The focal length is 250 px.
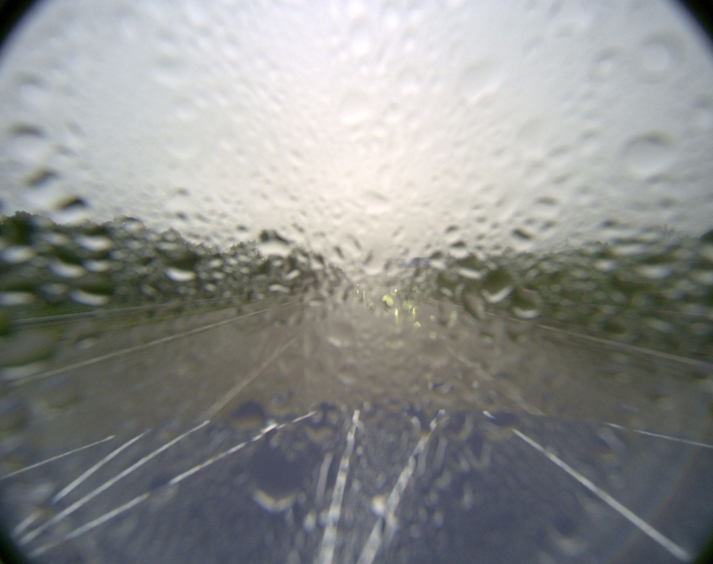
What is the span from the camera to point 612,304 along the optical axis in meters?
7.27

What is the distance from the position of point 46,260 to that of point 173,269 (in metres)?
18.4

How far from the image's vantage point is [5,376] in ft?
16.6

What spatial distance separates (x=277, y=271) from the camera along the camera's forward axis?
3658cm

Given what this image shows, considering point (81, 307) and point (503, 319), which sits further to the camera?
point (81, 307)

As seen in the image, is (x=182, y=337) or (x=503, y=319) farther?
(x=503, y=319)

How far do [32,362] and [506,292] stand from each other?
52.4 feet

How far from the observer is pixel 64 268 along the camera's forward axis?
25.9 metres

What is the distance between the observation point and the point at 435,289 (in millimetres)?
22642

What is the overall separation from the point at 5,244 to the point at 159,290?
16.1 meters

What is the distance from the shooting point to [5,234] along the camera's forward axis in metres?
29.7

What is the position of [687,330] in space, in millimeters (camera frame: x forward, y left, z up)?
(5270, -6931, -950)

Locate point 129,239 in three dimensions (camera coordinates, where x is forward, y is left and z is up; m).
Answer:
(38.88, 35.54, 7.08)

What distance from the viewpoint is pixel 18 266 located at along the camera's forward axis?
28.7 metres

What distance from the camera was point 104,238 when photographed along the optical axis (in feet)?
121

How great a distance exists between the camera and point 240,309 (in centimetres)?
1709

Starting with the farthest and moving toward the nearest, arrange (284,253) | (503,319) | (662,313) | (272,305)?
(284,253) > (272,305) > (503,319) > (662,313)

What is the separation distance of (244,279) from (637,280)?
3435 centimetres

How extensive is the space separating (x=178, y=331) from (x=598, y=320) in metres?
13.8

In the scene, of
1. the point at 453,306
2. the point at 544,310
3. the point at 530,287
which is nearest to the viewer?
the point at 544,310

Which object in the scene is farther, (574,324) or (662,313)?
(574,324)

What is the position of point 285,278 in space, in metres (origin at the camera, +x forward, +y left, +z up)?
(40.37, 11.60, 1.01)

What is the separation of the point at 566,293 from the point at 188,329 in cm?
1398
